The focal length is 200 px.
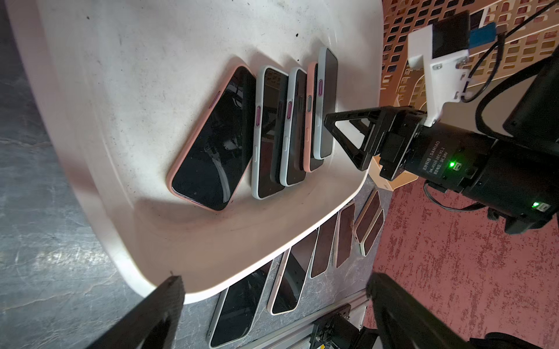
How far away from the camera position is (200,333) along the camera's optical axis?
0.253 m

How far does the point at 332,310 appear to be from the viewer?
0.532 meters

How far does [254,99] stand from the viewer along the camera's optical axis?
23.0 cm

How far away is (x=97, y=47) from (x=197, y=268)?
175 millimetres

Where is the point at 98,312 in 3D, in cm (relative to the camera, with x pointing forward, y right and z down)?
(17.4, -15.9, 11.6)

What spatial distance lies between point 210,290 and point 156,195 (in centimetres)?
9.7

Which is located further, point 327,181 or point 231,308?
point 327,181

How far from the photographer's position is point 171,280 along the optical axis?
0.289 feet

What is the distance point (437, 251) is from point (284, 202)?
68.9cm

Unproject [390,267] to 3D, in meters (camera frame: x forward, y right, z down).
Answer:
(0.738, 0.427, 0.334)

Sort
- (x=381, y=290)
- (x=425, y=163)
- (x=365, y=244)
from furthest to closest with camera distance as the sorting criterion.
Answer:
(x=365, y=244)
(x=425, y=163)
(x=381, y=290)

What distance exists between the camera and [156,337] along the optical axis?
3.12 inches

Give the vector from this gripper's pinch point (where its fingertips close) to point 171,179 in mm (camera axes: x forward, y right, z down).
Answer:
(89, -100, -45)

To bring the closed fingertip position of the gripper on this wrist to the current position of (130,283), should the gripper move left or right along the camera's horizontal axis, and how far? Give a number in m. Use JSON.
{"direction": "left", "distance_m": 0.093}

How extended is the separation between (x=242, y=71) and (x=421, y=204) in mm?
788

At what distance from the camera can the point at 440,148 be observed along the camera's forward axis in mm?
195

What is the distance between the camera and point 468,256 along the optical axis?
0.610m

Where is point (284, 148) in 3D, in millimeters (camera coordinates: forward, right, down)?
(259, 9, -31)

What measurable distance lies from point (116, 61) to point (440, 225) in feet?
2.936

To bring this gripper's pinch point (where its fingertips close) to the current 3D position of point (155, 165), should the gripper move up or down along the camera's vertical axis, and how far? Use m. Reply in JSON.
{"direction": "up", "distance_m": 0.057}

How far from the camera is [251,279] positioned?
0.289 m

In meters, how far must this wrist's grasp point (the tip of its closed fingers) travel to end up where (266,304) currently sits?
0.295

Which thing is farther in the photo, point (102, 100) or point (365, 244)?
point (365, 244)

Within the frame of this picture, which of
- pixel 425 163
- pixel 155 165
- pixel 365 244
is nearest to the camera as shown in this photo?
pixel 155 165

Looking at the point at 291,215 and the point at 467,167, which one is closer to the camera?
the point at 467,167

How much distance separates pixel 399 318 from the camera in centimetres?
7.5

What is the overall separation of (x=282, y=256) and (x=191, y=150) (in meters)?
0.234
